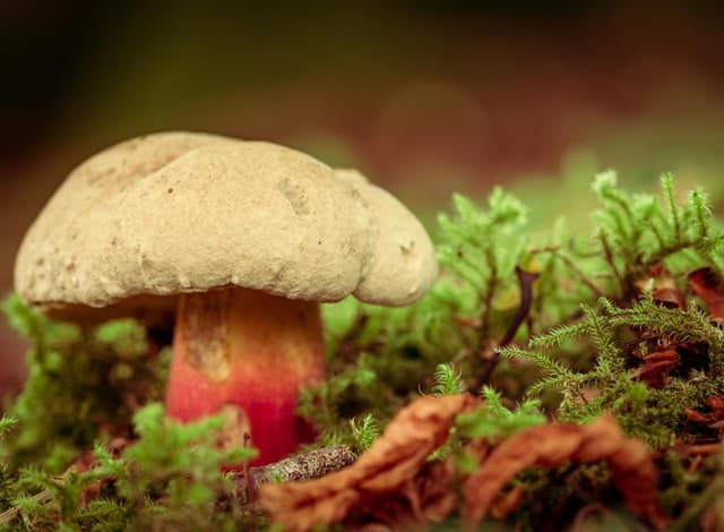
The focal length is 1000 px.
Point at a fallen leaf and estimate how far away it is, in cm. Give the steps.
Pixel: (657, 368)
Edge pixels: (636, 379), (678, 353)
Apparent size = sqrt((678 - 636)**2 + (379 - 353)**2) = 49 px
Actual size ~ 1.1 cm
Distance from the camera = focal length * actual size / apparent size = 1000 * 1.1 / 49 = 22.4 cm
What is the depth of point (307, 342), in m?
0.277
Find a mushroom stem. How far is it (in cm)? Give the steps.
Pixel: (246, 362)
Edge pixels: (189, 294), (309, 439)
Apparent size = sqrt((309 - 189)**2 + (439 - 294)**2) = 188 px
Actual size ~ 5.0 cm
Distance from the camera = focal length * actual size / apparent size = 1000 * 5.0 / 188 = 26.6 cm
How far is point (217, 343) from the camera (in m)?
0.264
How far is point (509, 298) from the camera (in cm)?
31.0
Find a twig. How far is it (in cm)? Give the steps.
Pixel: (290, 471)
Edge pixels: (218, 502), (351, 451)
Apparent size = sqrt((351 - 218)**2 + (502 - 451)**2) = 142 px
Actual size ~ 3.1 cm
Distance from the camera = focal length * actual size / apparent size = 1000 * 3.1 / 142 = 21.8 cm
